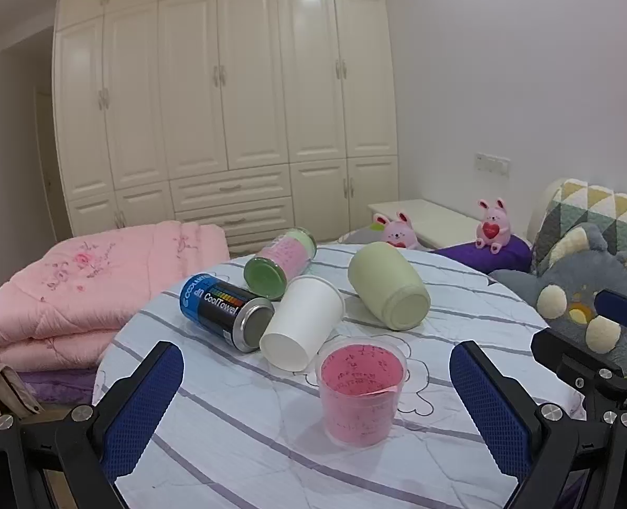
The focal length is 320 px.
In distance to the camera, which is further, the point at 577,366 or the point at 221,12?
the point at 221,12

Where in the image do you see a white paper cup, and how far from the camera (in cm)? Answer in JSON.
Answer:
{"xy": [303, 328], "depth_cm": 29.6}

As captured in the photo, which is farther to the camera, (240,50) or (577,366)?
(240,50)

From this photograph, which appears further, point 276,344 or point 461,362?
point 276,344

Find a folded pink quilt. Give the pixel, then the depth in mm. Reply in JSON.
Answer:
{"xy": [101, 289], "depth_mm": 831}

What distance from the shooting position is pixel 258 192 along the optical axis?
2.040 meters

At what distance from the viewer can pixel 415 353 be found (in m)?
0.313

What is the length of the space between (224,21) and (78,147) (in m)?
1.235

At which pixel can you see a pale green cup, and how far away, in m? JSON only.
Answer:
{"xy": [390, 291], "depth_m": 0.340}

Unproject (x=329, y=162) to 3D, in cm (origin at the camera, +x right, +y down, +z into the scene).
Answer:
(10.6, -61.4, 208.8)

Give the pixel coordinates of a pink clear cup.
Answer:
(362, 395)

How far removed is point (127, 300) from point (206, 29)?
172.7 cm

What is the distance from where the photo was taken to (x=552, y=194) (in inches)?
33.41

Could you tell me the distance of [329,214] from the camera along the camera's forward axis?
2206 millimetres

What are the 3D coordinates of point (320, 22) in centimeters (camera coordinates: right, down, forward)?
(4.2, -152.3, 173.0)

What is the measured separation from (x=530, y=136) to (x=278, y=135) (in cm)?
146.0

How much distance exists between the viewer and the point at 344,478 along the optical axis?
0.612ft

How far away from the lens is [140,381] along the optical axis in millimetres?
80

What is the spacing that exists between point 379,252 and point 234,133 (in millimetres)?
1753

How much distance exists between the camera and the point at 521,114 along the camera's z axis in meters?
1.047

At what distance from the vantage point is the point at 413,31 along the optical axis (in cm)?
157.8

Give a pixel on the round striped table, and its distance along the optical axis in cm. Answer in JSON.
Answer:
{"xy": [227, 472], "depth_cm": 19.2}
